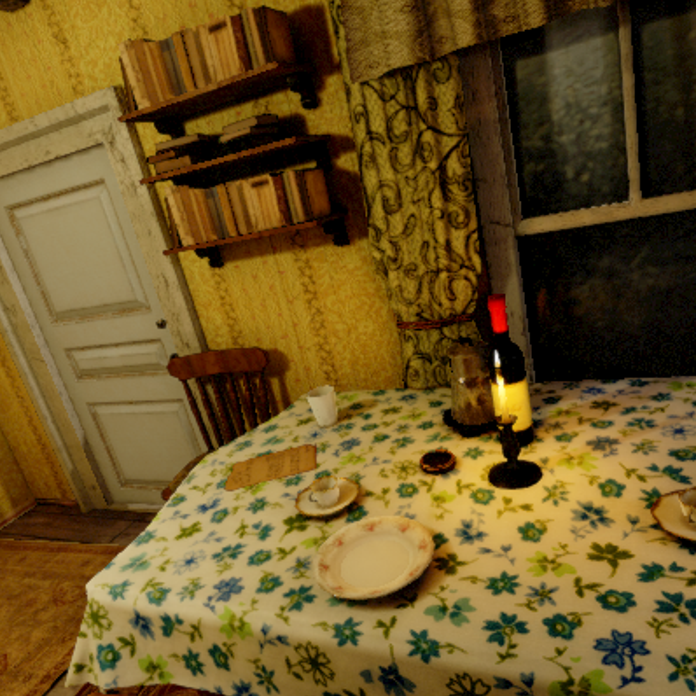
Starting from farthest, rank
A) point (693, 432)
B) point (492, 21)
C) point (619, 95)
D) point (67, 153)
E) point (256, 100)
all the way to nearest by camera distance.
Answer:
1. point (67, 153)
2. point (256, 100)
3. point (619, 95)
4. point (492, 21)
5. point (693, 432)

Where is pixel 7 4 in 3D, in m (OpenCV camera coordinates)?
(-1.52, -1.53, 2.63)

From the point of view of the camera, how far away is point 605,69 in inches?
73.0

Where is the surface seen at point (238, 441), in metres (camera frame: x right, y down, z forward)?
(-0.43, 0.38, 2.26)

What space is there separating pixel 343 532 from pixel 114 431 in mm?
2639

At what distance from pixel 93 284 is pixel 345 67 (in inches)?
77.5

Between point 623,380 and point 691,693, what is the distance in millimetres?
1256

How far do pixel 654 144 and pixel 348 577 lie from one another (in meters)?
1.70

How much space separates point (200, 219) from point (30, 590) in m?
2.33

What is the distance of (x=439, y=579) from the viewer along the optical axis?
4.07 feet

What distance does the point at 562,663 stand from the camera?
97 cm

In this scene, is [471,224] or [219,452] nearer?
[471,224]

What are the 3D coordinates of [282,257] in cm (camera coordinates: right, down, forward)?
(-29, -40, 258)

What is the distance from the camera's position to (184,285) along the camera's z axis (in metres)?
2.86

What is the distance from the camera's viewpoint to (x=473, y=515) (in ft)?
4.71

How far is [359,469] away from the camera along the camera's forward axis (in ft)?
5.93

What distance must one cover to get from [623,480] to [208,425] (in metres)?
2.31

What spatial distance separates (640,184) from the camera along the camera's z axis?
6.31ft

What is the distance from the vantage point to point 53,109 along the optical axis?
109 inches

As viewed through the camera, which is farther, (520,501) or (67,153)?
(67,153)

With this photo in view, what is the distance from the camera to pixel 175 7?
237cm

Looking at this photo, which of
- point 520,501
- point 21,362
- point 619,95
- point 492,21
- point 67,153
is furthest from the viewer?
point 21,362

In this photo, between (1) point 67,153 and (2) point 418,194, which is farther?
(1) point 67,153
